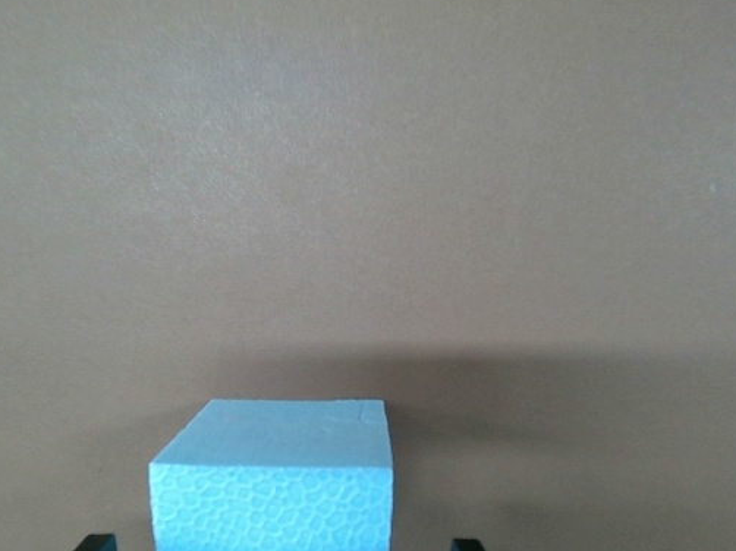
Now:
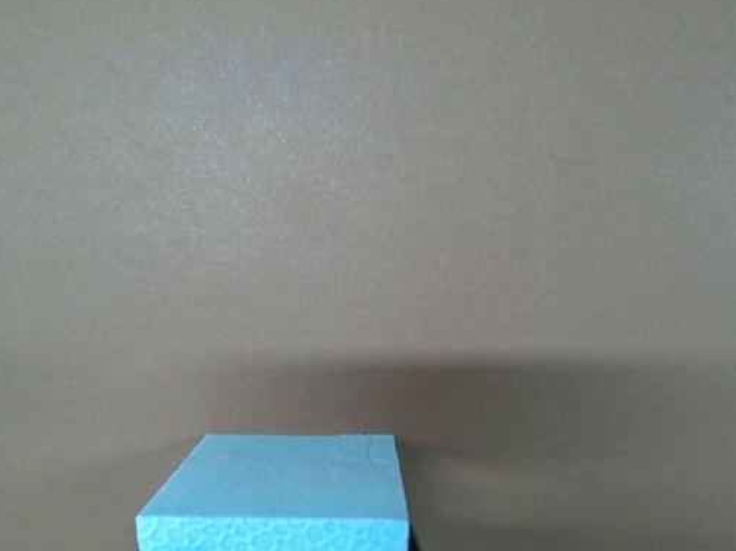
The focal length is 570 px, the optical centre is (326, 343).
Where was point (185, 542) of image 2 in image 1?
[192, 488]
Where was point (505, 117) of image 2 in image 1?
[482, 106]
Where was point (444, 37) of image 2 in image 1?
[427, 31]
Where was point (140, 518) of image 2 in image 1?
[152, 465]
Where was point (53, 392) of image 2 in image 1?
[64, 360]
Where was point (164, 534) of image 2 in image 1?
[174, 480]
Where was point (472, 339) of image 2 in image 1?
[452, 310]
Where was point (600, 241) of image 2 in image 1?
[568, 220]
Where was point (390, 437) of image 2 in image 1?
[380, 402]
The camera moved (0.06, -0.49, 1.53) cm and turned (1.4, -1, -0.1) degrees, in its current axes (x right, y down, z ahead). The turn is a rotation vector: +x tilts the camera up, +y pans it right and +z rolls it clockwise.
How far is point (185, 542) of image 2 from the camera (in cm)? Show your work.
Match in image 1: (192, 488)
Lens distortion: small
Corrected for the turn = (192, 488) rotated by (-1.4, 1, 0.1) degrees = (201, 502)
Parallax in y = 502 - 542 = -40 px
Pixels from centre = 502 - 343 = 159 px
Depth = (focal length * move down - pixels from centre * move ahead) / parallax = (570 * (-0.49) - 159 * 1.53) / (-40) = (-279.3 - 243.27) / (-40) = -522.57 / (-40) = 13.1 cm
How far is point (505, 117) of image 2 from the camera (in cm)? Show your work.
Match in image 1: (482, 106)
Lens distortion: small
Corrected for the turn = (482, 106) rotated by (-1.4, 1, 0.1) degrees = (492, 121)
Parallax in x = 492 - 505 = -13 px
Pixels from centre = 492 - 326 = 166 px
Depth = (focal length * move right - pixels from centre * move ahead) / parallax = (570 * 0.06 - 166 * 1.53) / (-13) = (34.2 - 253.98) / (-13) = -219.78 / (-13) = 16.9 cm
